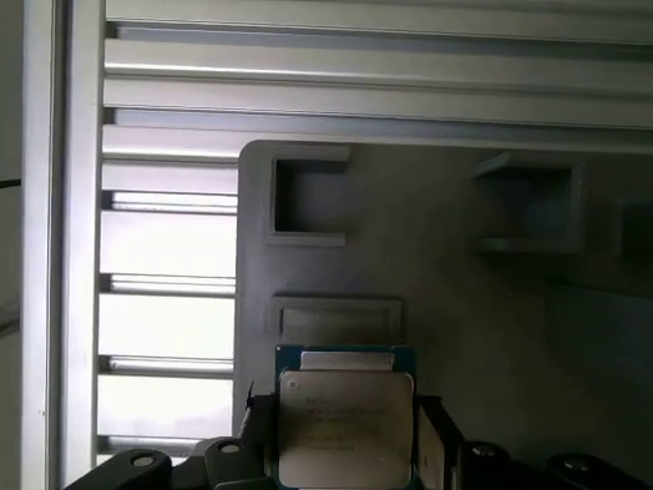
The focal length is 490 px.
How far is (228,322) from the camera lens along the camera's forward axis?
9.24 inches

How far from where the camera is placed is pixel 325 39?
236 millimetres

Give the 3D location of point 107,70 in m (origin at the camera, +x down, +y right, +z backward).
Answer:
(-0.083, -0.104, -0.231)

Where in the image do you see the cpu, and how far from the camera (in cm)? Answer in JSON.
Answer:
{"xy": [345, 425], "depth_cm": 15.3}

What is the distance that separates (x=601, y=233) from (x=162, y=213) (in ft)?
0.680

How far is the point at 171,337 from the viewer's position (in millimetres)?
234

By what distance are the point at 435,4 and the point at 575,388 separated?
19.4 cm

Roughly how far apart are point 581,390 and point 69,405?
0.812ft

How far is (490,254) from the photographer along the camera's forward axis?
0.232 meters

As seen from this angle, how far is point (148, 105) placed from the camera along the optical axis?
232mm

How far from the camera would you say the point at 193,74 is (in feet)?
0.764

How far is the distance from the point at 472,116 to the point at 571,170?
0.059 meters

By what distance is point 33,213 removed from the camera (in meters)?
0.228

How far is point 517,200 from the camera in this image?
23.3 cm

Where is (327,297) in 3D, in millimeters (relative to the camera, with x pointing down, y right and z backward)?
(24, 0, -228)
